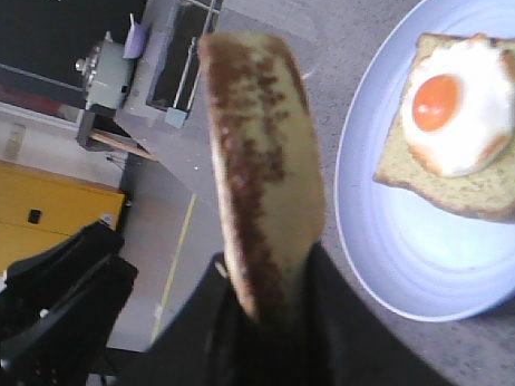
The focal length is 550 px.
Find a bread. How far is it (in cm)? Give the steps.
Pixel: (265, 147)
Opposite edges: (249, 33), (288, 331)
Apparent size = √((288 - 249)² + (331 - 33)²) = 301 px
Real size ≈ 5.4 cm
Distance = focal length · real size / apparent size = 550 · 5.4 / 301 = 9.9 cm
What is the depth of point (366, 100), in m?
0.442
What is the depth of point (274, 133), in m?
0.097
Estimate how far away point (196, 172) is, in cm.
89.4
